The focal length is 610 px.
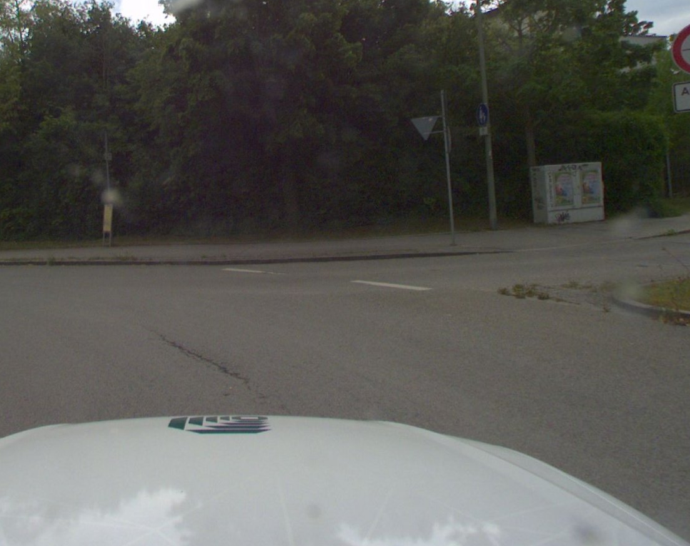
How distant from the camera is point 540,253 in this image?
509 inches

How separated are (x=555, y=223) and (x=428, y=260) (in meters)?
6.74

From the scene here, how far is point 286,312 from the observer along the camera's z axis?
748 cm

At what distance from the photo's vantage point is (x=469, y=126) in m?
18.3

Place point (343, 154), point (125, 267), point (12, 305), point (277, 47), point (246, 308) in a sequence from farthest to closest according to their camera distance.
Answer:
point (343, 154) → point (277, 47) → point (125, 267) → point (12, 305) → point (246, 308)

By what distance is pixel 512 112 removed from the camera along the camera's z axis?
20.2 meters

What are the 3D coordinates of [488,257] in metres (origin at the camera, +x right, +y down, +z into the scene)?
(2.60, -0.35, 12.56)

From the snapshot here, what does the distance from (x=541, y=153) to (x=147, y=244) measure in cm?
1321

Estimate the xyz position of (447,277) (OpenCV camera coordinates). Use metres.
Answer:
(1.48, 0.04, 10.08)

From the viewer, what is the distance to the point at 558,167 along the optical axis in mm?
17684

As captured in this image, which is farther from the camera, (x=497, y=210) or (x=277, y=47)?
(x=497, y=210)

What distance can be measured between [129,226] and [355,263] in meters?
9.53

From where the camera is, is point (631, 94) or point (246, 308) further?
point (631, 94)

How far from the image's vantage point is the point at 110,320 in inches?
273

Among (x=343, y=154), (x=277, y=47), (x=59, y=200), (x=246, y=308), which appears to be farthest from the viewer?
(x=59, y=200)

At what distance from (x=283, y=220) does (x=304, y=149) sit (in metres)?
2.15

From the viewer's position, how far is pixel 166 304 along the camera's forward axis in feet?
26.3

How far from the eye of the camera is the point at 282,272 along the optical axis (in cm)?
1112

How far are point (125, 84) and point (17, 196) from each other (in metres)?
6.05

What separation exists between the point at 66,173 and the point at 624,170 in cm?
1680

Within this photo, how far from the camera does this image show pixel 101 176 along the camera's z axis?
18384 mm

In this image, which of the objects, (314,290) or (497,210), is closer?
(314,290)

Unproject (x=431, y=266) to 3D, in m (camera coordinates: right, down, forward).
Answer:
(1.44, -0.15, 11.47)
